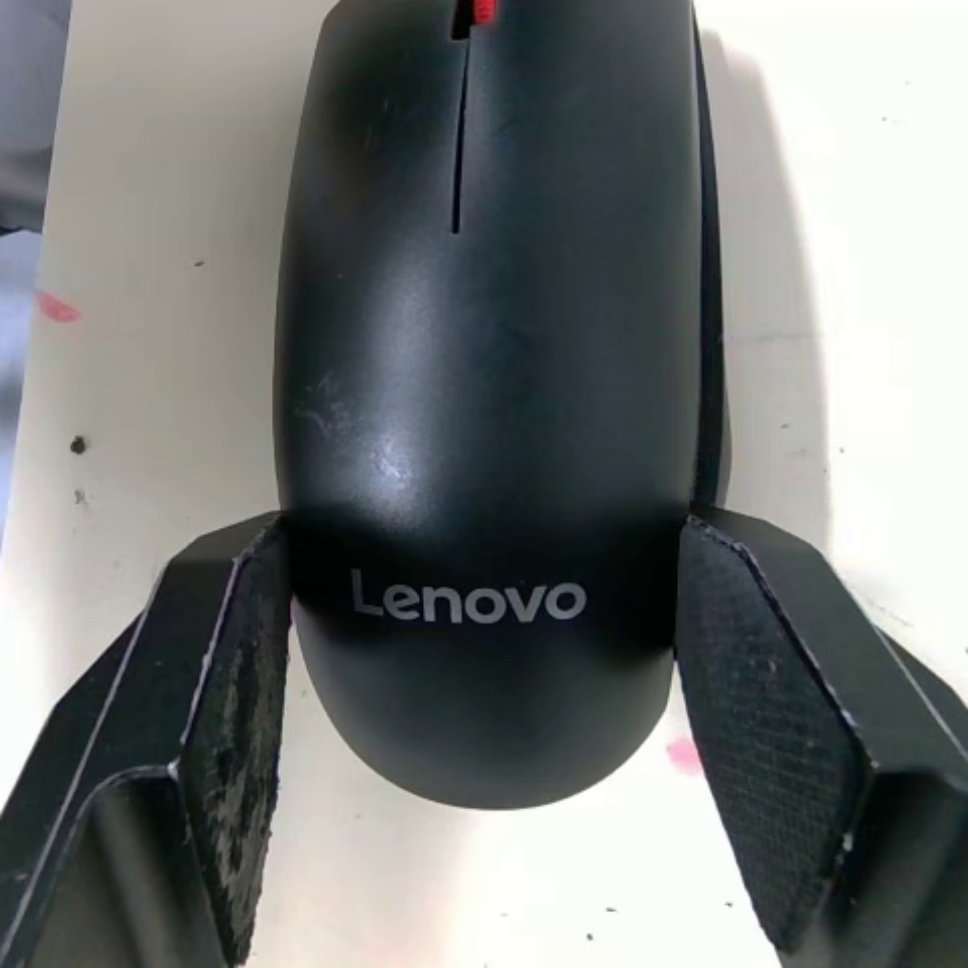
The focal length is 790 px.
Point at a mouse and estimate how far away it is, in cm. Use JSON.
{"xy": [487, 341], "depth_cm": 8.6}
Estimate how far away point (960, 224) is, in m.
0.115
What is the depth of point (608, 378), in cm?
8.7
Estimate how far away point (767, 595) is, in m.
0.069
